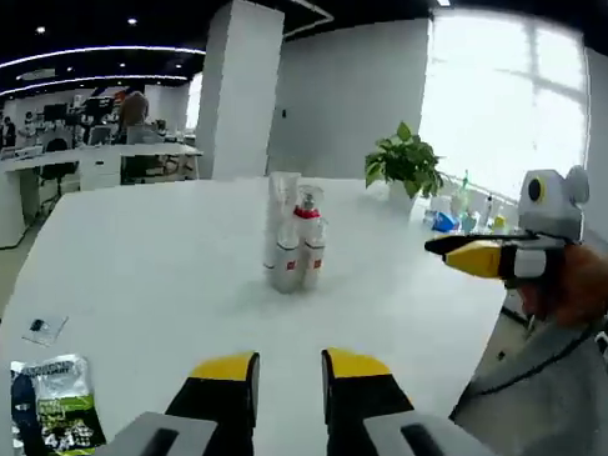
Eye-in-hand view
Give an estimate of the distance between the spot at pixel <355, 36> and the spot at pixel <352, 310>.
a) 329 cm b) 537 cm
a)
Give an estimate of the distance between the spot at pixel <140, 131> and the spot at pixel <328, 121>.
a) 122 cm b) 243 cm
b)
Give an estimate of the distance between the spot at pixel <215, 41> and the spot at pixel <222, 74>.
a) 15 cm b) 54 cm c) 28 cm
b)
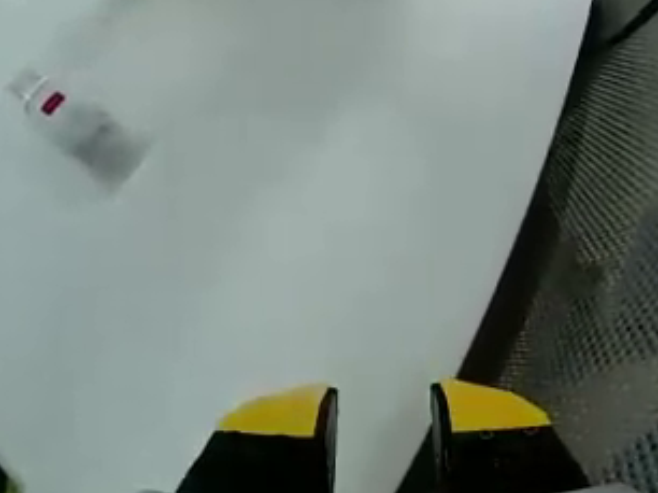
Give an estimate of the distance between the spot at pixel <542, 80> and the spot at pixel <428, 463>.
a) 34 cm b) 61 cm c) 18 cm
c)
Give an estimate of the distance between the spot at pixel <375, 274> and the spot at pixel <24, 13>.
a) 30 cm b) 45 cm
b)
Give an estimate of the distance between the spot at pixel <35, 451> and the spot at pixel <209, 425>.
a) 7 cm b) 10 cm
b)
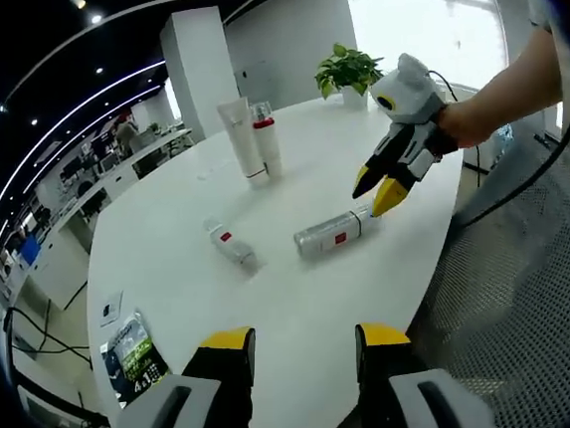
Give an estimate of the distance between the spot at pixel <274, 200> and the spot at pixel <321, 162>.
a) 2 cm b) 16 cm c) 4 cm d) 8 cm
b)
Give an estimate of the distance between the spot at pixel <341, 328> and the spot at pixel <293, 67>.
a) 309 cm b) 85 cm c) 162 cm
a)
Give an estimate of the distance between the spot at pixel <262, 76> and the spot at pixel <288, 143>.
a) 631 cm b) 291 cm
b)
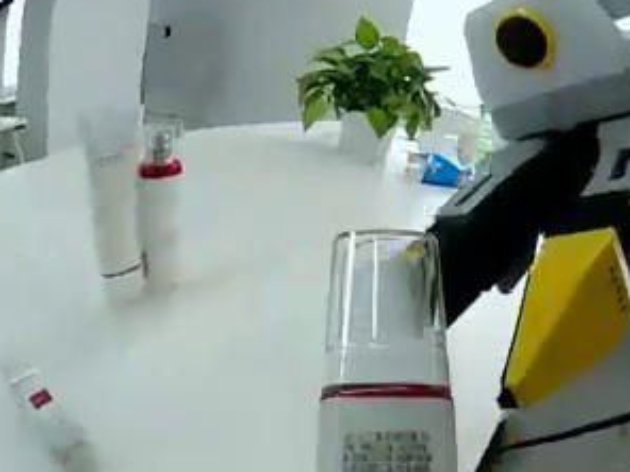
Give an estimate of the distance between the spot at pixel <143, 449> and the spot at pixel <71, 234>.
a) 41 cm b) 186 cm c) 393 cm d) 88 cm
a)
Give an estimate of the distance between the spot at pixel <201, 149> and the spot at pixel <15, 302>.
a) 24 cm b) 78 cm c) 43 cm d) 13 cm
b)
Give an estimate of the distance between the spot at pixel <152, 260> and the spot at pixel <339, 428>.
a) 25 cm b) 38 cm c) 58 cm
b)
